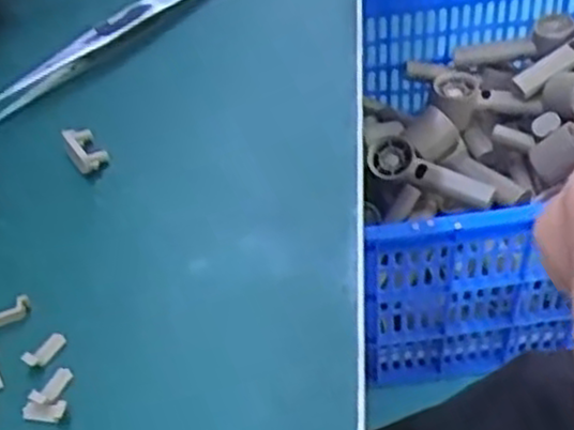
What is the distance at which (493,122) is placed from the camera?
3.425 feet

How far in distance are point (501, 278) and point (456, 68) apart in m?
0.334

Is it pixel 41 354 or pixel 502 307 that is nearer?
pixel 41 354

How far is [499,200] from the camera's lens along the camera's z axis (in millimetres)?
934

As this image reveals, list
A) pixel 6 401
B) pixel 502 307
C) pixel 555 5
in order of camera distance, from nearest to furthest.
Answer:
pixel 6 401
pixel 502 307
pixel 555 5

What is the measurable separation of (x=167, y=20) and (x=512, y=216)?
0.535 metres

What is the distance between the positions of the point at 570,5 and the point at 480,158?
0.227 metres

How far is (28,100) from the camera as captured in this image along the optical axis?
0.908 feet

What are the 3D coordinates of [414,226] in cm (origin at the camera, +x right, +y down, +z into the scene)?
(12.4, 1.1, 77.2)

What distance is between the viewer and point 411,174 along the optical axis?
0.977 meters

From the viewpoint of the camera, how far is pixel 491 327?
93.3cm

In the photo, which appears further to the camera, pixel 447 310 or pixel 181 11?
pixel 447 310

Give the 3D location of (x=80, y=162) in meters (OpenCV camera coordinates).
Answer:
(-0.065, -0.017, 0.254)

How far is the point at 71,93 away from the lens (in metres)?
0.288

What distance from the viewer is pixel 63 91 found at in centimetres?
28.7

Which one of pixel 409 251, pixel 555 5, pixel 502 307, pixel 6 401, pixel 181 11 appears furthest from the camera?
pixel 555 5

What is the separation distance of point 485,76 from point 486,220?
0.357 metres

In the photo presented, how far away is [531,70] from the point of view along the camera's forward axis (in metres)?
1.002

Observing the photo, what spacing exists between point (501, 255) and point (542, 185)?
13.8cm

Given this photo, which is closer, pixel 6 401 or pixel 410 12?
pixel 6 401

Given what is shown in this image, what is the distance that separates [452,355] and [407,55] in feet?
1.349

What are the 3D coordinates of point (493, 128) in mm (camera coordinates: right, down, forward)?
(267, -111, 1038)

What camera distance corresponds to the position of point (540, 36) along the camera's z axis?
1047 millimetres
